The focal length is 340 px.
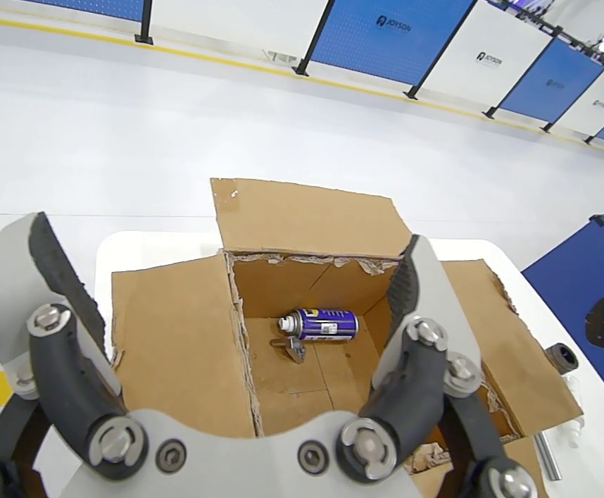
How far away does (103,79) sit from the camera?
1840 millimetres

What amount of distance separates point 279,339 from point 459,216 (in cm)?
244.7

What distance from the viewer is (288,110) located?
8.518 feet

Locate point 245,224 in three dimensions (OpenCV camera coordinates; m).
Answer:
(-0.065, -0.028, 0.389)

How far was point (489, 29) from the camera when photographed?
12.029ft

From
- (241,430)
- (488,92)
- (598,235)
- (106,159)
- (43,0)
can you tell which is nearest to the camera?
(241,430)

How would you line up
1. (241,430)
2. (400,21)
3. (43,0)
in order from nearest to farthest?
(241,430) → (43,0) → (400,21)

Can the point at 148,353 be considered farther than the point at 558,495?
No

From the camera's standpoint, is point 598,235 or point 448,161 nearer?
point 598,235

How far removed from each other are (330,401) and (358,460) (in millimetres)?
444

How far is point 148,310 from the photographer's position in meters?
0.312

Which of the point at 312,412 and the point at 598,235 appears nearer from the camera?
the point at 312,412

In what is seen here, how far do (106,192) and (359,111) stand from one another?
2.516m

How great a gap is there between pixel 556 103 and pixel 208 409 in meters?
6.619

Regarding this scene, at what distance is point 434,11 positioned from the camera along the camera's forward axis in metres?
3.249

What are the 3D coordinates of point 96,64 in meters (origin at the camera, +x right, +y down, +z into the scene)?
(-1.334, -1.212, 1.909)

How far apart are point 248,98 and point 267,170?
872mm

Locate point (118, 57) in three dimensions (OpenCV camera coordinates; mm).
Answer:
(-1270, -1348, 2073)

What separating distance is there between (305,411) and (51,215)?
4.117 ft

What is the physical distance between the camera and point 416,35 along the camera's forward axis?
3.387 meters

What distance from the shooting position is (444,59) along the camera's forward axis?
377.5 cm

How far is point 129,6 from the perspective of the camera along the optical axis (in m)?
2.168

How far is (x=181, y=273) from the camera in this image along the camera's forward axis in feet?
1.114
